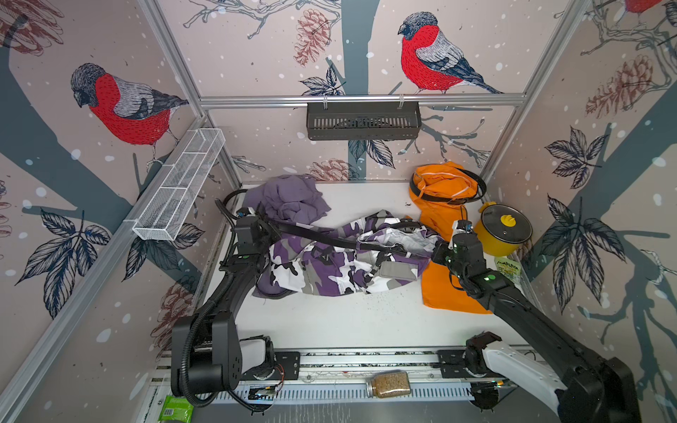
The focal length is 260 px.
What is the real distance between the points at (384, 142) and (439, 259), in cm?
58.7
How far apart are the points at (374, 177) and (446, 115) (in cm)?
41.7
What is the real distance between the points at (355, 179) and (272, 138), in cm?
43.6
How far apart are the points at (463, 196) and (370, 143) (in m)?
0.466
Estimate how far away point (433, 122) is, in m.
1.041
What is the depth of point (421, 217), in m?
1.095
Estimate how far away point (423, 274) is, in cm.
89.6
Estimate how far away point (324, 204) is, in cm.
113.7
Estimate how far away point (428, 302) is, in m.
0.863
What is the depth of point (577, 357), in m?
0.424
